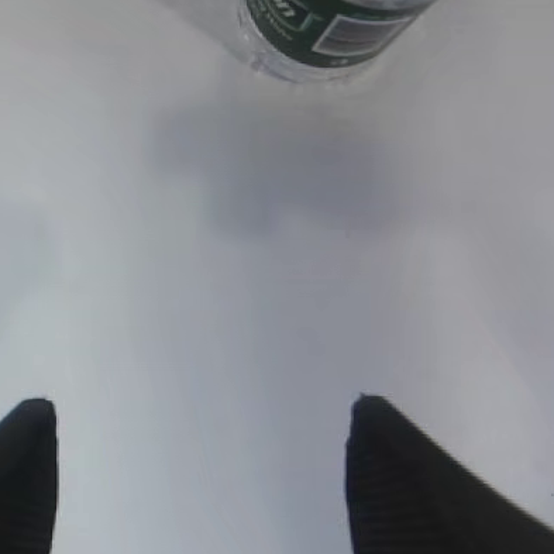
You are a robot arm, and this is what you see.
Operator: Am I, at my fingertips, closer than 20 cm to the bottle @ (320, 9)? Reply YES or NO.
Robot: YES.
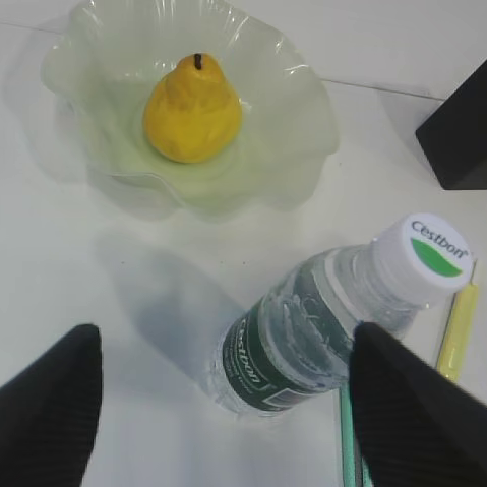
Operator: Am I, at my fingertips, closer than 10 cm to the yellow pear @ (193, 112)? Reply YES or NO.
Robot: NO.
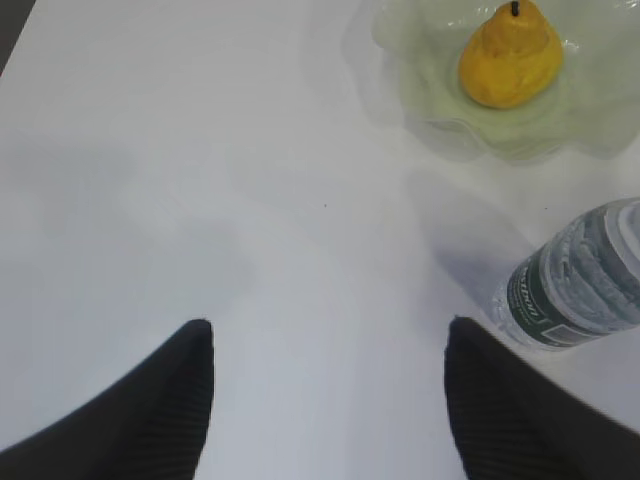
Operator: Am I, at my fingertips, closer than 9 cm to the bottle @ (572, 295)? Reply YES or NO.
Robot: NO.
